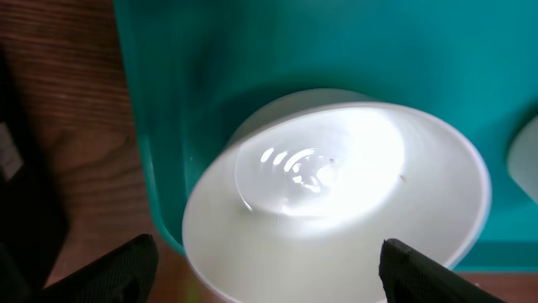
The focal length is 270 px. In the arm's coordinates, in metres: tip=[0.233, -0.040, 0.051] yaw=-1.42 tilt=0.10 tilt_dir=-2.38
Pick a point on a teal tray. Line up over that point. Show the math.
Teal tray: pixel (435, 55)
Going straight down, the gripper lands at: (262, 169)
Offset right in the image ≈ 0.077 m
Offset up in the image ≈ 0.053 m
Image right, in the arm's axes = (cos(yaw), sin(yaw)) = (cos(-1.42), sin(-1.42)) = (0.150, -0.989)
Image up, in the arm's axes = (-sin(yaw), cos(yaw)) = (0.989, 0.150)
Move = offset right × image right + offset up × image up = 0.077 × (0.150, -0.989) + 0.053 × (0.989, 0.150) = (0.064, -0.068) m
Goal = tip + move = (0.233, -0.040) + (0.064, -0.068) = (0.297, -0.108) m
Length of the move = √(0.064² + (-0.068)²) = 0.093 m
Lined up already (within 0.02 m)? 0.093 ≥ 0.02, so no
